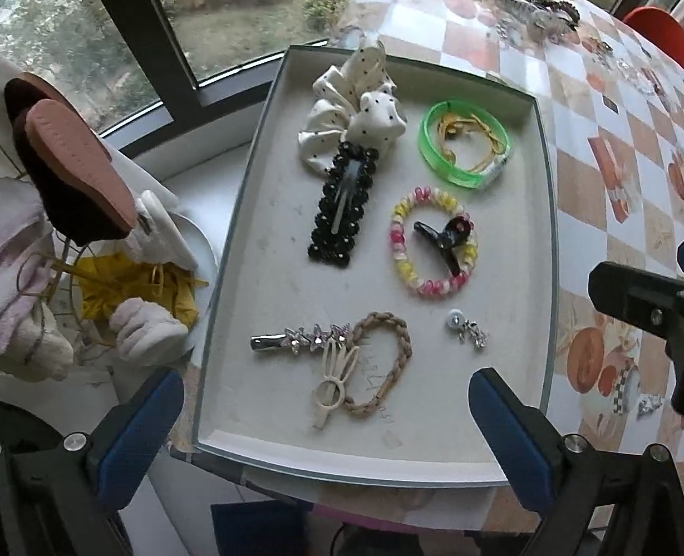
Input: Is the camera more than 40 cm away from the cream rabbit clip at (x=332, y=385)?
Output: No
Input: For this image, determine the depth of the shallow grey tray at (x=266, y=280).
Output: 22.1 cm
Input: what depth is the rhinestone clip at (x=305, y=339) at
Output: 20.5 cm
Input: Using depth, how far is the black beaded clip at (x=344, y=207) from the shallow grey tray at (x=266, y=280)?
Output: 6.9 cm
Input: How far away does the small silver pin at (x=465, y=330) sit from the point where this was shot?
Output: 21.9 cm
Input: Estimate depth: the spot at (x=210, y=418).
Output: 19.4 cm
